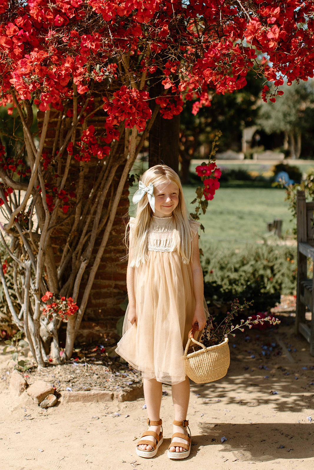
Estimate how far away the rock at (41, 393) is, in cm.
295.1
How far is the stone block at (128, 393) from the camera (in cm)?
305.7
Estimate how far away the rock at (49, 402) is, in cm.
292.6
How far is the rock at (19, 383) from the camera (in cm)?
303.7
